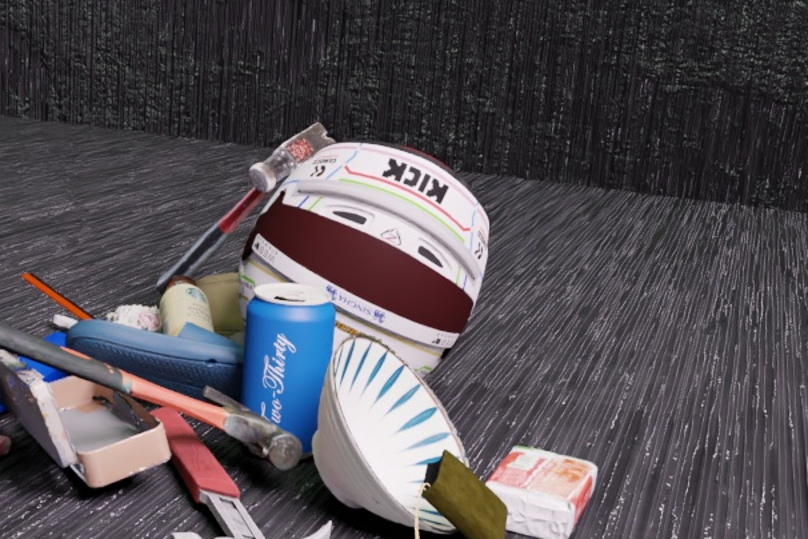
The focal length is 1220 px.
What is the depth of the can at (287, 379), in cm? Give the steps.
Edges: (316, 286), (302, 456)
True span ≈ 15.2 cm
Span in pixels = √((316 - 302)² + (456 - 286)²) = 171 px
Depth = focal length · true span / span in pixels = 1220 · 15.2 / 171 = 108.4 cm
